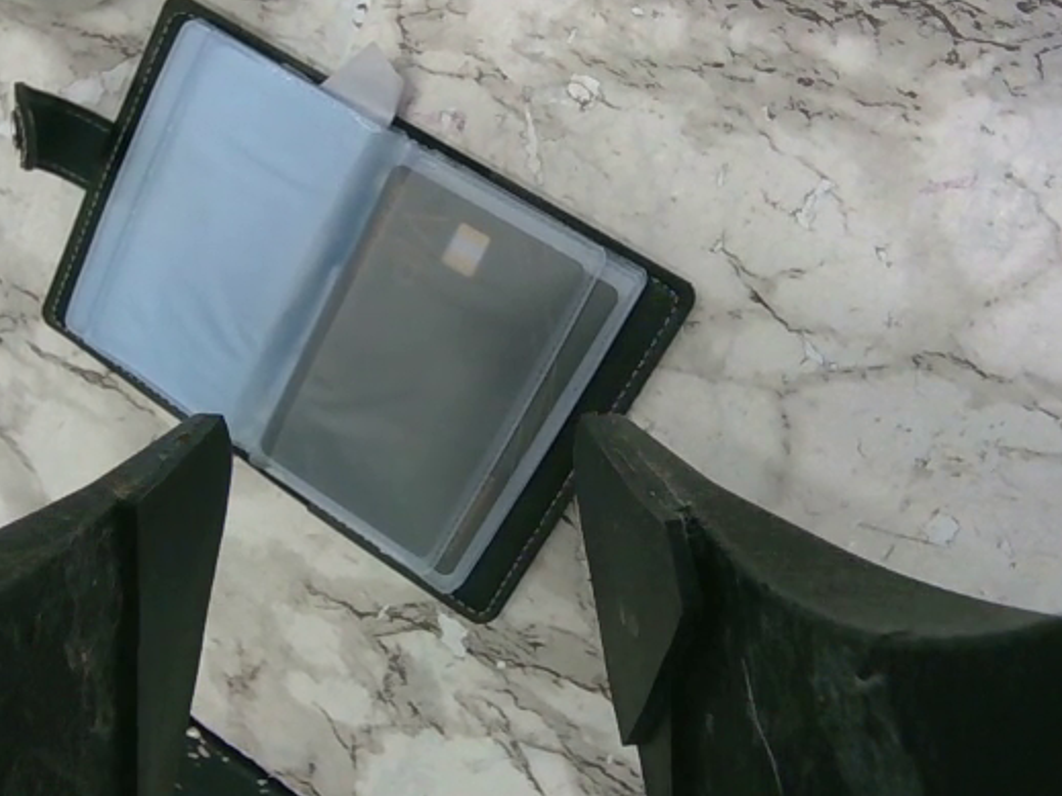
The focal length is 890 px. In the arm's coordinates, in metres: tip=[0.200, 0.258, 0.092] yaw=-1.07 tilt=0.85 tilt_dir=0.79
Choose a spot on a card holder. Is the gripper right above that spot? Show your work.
Card holder: pixel (320, 281)
Going straight down, the gripper lands at: (502, 377)
Error right in the image: about -0.048 m
Error up in the image: about 0.023 m
Image right, in the arm's axes = (cos(yaw), sin(yaw)) = (cos(-1.07), sin(-1.07)) = (0.480, -0.877)
Image up, in the arm's axes = (-sin(yaw), cos(yaw)) = (0.877, 0.480)
Move = error right * image right + error up * image up = -0.048 * (0.480, -0.877) + 0.023 * (0.877, 0.480) = (-0.003, 0.053) m
Goal = tip + move = (0.200, 0.258) + (-0.003, 0.053) = (0.197, 0.311) m
Length of the move = sqrt((-0.003)^2 + 0.053^2) = 0.053 m
Lined up (within 0.02 m)? 0.053 >= 0.02, so no
